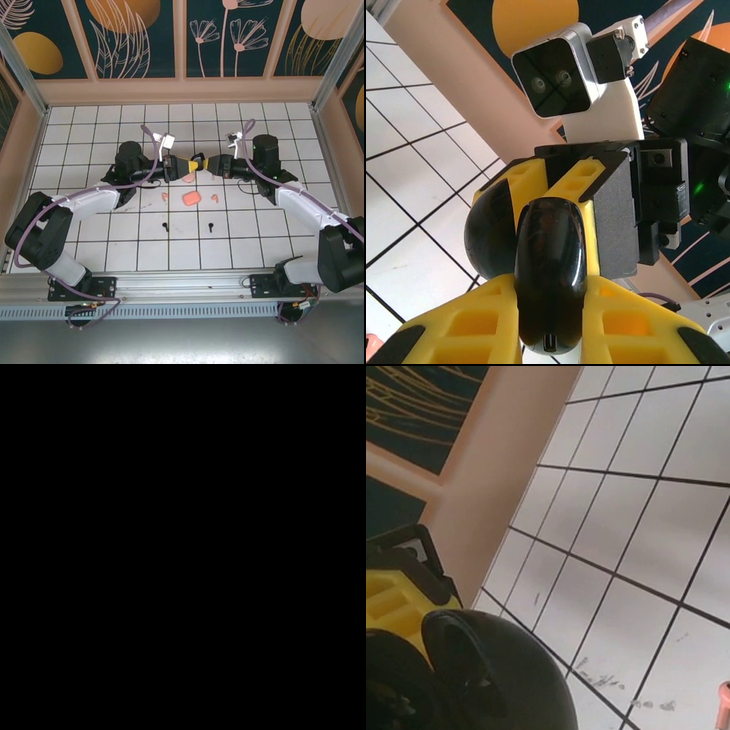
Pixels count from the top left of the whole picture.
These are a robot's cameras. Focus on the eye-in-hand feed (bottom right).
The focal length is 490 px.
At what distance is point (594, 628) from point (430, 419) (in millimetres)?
440

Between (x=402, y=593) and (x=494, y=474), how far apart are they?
65.2 cm

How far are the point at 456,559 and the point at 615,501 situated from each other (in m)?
0.350

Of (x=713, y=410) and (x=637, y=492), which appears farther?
(x=637, y=492)

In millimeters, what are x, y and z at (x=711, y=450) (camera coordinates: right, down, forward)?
(140, -83, 409)

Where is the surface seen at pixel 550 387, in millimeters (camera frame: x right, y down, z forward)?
(5, -253, 786)

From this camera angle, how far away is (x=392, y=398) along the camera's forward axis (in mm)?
707

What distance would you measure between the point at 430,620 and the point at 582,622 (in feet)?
1.267

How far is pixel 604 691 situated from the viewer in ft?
1.324

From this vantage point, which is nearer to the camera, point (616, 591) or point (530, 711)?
point (530, 711)

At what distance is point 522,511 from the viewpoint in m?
0.715

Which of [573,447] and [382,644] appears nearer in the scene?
[382,644]

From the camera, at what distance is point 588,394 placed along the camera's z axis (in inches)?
26.60

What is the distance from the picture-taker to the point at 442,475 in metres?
0.750

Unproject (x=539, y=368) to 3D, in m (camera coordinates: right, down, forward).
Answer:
(-0.012, -0.278, 0.776)

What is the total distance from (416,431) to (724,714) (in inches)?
23.42

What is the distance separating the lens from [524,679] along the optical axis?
3.27 inches

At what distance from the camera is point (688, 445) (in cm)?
44.0

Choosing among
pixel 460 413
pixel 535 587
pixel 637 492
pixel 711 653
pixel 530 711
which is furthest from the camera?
pixel 460 413

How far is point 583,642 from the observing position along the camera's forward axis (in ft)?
1.504

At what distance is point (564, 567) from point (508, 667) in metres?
0.463

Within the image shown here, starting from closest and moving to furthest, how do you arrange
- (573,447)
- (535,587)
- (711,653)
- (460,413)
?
(711,653), (535,587), (573,447), (460,413)

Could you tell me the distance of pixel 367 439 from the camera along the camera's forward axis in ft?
2.311
